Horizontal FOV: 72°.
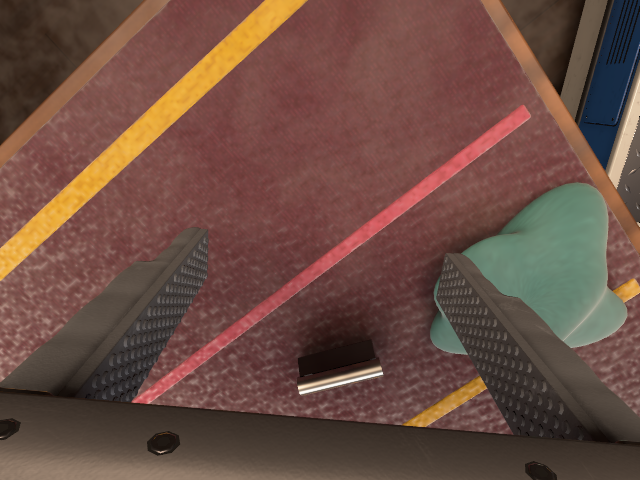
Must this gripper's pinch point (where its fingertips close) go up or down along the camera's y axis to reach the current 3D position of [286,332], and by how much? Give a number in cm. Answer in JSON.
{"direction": "down", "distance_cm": 5.1}

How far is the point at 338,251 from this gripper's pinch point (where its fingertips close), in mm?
73

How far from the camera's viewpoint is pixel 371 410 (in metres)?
0.32

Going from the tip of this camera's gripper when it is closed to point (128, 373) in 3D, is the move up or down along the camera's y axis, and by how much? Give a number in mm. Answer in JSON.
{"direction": "down", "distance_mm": 24}

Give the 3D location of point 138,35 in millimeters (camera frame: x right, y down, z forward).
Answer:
(-99, -112, 242)

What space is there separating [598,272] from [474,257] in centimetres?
8.1

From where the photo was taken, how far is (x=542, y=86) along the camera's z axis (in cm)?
25.4

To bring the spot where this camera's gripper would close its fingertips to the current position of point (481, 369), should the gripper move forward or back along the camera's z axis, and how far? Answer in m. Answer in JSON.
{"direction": "back", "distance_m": 0.054}

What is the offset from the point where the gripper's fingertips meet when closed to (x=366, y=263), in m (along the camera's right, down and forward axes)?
(0.027, 0.003, 0.076)

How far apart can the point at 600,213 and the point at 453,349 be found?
0.12 metres

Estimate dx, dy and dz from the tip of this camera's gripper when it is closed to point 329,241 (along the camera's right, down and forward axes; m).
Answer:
(0.004, -0.011, 0.072)

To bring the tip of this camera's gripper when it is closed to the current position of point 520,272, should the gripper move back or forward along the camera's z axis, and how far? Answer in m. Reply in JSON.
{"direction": "forward", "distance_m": 0.060}

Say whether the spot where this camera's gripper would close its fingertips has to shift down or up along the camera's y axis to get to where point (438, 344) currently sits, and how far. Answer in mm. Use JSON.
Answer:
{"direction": "down", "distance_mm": 57}

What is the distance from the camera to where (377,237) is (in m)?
0.28

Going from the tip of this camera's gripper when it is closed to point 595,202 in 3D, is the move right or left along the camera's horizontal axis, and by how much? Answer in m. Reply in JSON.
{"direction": "right", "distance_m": 0.162}

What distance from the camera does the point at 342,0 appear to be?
237 mm

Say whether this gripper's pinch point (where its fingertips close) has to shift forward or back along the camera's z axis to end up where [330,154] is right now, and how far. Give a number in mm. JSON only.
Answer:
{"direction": "forward", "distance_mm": 55}

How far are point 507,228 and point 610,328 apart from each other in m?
0.10

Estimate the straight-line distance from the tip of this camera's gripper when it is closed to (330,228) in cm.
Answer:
7.2

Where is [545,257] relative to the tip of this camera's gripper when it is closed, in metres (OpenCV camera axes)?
(0.134, -0.001, 0.060)
